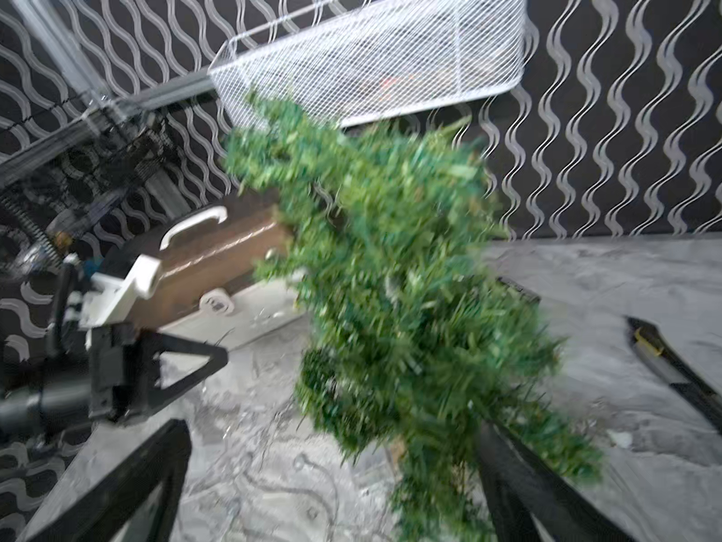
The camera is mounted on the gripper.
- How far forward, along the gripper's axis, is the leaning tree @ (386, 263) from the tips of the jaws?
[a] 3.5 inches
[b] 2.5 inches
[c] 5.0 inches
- [a] 3.5 inches
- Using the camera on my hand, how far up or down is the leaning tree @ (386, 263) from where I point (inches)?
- up: 0.5 inches
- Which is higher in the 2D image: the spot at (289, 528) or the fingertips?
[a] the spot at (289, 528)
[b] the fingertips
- [b] the fingertips
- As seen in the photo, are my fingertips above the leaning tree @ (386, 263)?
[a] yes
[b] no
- [b] no
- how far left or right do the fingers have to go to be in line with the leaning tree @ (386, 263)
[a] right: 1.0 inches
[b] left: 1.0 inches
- [a] right: 1.0 inches
